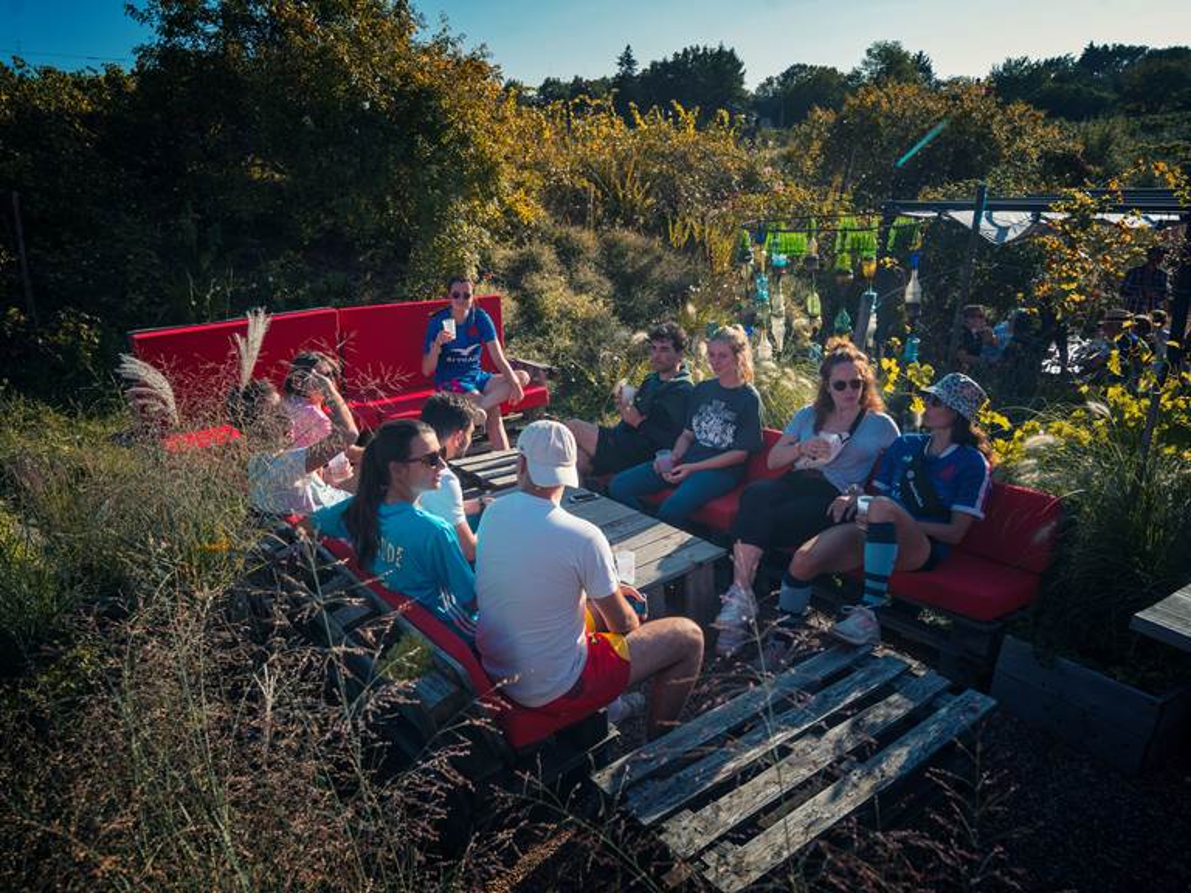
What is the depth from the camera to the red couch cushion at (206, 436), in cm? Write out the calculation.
Opposite edges: (163, 446), (239, 432)
Real size parallel to the image plane ≈ 38.5 cm
Size in the image = √((239 − 163)² + (446 − 432)²) = 77 px
Focal length ≈ 790 px
Depth = focal length × real size / size in the image = 790 × 38.5 / 77 = 395.0 cm
